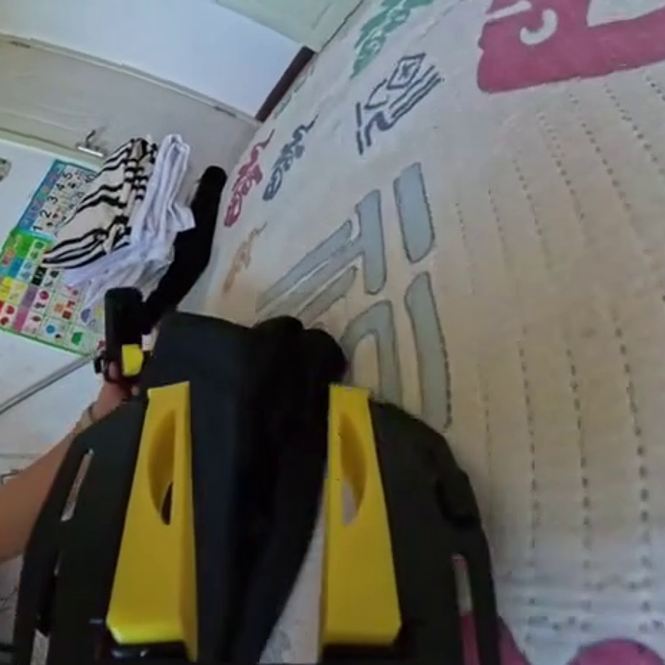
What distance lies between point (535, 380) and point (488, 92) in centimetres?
11.5

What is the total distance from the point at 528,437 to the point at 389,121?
0.173 metres

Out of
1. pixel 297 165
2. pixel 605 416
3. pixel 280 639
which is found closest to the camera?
pixel 605 416

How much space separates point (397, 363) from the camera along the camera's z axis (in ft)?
0.448

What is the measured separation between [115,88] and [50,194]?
848mm

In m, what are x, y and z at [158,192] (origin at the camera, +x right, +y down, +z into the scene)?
(-0.205, -0.177, 0.449)

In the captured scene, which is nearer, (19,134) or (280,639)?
(280,639)

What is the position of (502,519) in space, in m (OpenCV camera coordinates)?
(0.042, 0.042, 0.086)

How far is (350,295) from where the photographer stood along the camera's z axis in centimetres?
17.4

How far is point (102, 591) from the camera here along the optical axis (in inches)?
2.03

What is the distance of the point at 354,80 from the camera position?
0.261m

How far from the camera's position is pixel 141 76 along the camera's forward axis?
1981 millimetres

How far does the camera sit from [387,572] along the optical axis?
0.065 metres

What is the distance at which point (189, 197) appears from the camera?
0.495 m

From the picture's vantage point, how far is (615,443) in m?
0.072

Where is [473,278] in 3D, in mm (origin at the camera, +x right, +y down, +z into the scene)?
(43, -17, 122)

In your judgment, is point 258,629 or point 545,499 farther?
point 258,629

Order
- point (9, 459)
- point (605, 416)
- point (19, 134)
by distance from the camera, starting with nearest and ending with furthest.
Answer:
1. point (605, 416)
2. point (9, 459)
3. point (19, 134)

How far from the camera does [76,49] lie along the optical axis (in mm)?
1757

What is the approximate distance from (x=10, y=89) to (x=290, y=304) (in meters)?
2.421

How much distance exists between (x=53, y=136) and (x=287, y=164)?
198.2 centimetres

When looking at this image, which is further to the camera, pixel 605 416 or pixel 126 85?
pixel 126 85
